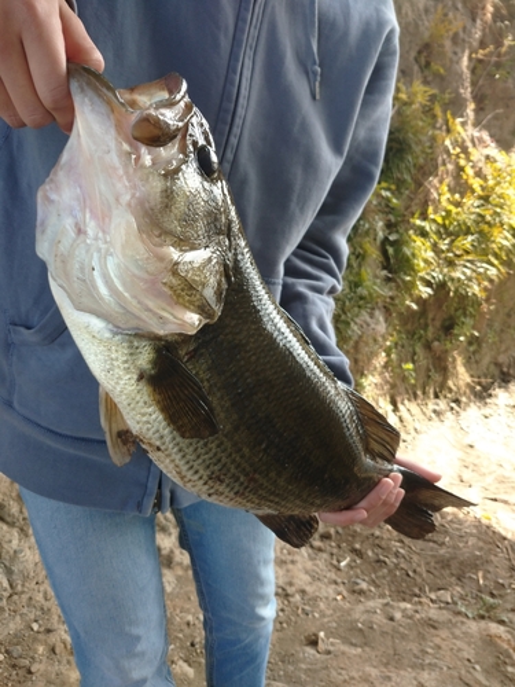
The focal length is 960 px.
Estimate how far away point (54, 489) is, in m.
0.88
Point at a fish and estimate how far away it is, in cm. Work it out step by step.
Location: (201, 324)
Opposite edges: (69, 69), (407, 535)
Size in the image = √((407 - 69)² + (535 - 69)²) = 576 px
True size ≈ 45.0 cm
Depth = focal length × true size / size in the image = 960 × 45.0 / 576 = 75.0 cm
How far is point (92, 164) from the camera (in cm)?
67.9
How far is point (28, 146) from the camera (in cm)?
81.0
